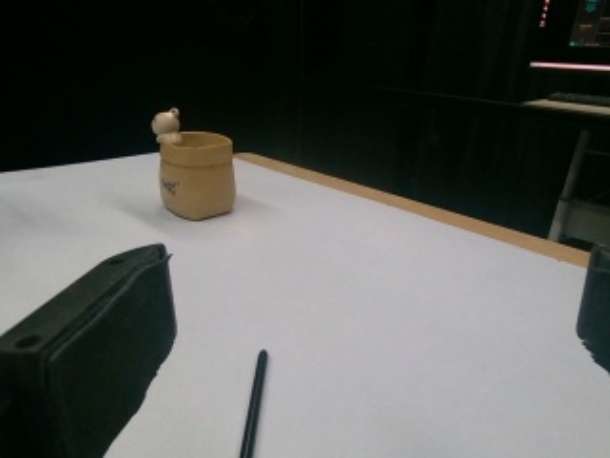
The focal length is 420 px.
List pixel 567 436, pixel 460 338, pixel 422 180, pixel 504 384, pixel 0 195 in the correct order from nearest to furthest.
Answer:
pixel 567 436, pixel 504 384, pixel 460 338, pixel 0 195, pixel 422 180

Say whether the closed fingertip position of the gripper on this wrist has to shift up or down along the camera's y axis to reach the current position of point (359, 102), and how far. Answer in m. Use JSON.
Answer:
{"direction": "up", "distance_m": 0.470}

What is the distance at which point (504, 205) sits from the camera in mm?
1683

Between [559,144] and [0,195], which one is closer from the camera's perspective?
[0,195]

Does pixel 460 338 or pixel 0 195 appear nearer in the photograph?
pixel 460 338

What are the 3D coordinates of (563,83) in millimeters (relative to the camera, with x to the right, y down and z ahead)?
(954, -539, 1452)

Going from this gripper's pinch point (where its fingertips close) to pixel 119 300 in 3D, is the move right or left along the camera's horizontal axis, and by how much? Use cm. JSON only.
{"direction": "left", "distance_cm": 4.8}

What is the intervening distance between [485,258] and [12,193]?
51.3cm

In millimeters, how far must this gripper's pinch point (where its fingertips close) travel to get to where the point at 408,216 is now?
383

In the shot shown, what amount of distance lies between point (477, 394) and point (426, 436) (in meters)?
0.046

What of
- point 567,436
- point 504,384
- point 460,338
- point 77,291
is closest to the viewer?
point 77,291

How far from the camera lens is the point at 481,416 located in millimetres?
208

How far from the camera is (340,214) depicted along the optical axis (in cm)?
47.5

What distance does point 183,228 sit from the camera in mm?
421

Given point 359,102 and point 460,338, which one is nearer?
point 460,338

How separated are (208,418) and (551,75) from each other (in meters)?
1.714

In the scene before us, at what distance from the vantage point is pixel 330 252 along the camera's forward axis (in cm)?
38.3

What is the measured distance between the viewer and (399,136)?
153.6 centimetres

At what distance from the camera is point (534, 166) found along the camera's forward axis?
1.587 metres

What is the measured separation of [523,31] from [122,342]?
1.624 metres

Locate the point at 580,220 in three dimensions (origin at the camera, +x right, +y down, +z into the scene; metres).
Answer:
(1.043, -0.032, 1.486)

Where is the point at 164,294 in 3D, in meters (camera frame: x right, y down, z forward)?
(-0.027, 0.013, 0.084)

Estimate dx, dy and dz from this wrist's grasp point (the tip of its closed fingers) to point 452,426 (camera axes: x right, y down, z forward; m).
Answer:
(0.057, 0.093, 0.092)

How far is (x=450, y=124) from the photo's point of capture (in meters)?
1.554

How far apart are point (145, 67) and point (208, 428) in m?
0.962

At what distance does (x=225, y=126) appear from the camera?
1.239 meters

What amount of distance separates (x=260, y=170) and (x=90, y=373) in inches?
22.64
